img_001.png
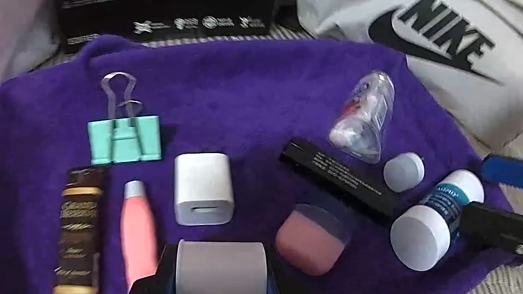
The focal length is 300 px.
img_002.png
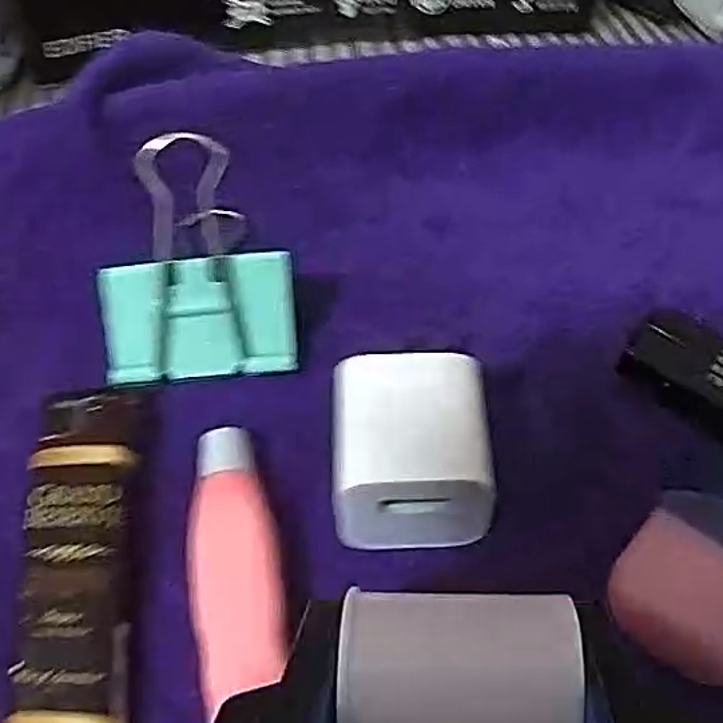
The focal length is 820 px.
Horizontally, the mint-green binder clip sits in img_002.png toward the left.
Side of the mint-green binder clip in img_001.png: left.
